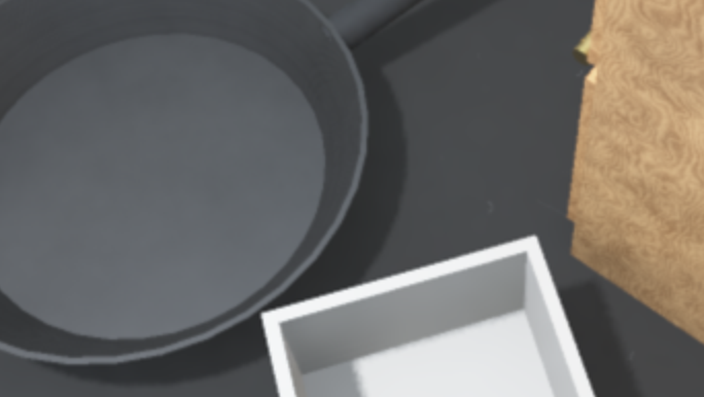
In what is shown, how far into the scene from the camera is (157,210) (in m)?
0.628

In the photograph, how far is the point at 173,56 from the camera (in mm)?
673

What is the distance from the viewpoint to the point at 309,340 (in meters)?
0.541

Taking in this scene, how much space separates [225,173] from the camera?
2.079ft

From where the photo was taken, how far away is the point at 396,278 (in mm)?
517

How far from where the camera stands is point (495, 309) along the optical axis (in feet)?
1.869

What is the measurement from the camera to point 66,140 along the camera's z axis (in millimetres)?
654

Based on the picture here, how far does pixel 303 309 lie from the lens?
515 millimetres

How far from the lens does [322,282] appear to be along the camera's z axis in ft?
1.976
